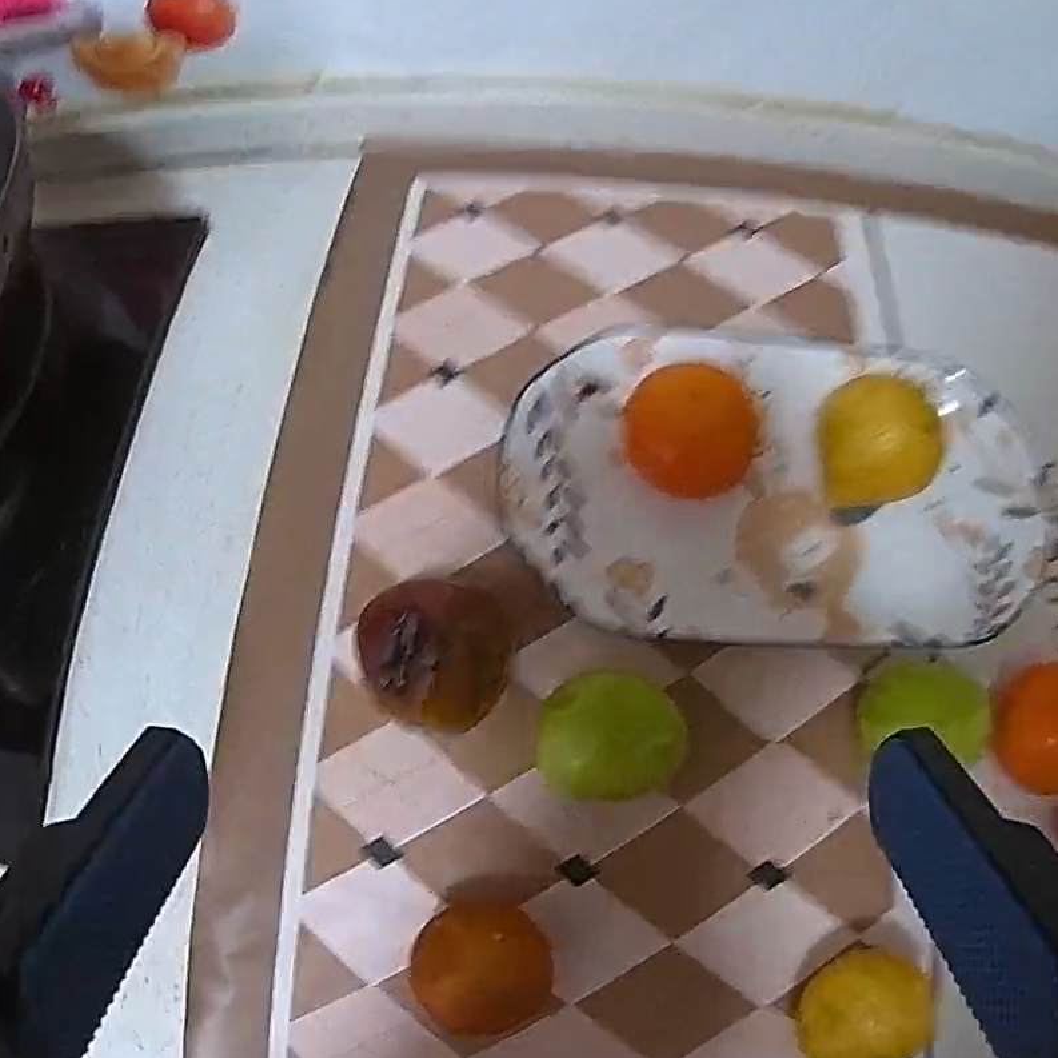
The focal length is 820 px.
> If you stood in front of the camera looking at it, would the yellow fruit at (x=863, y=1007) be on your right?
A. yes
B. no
B.
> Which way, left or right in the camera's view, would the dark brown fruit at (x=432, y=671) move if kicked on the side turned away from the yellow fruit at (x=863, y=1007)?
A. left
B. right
B.
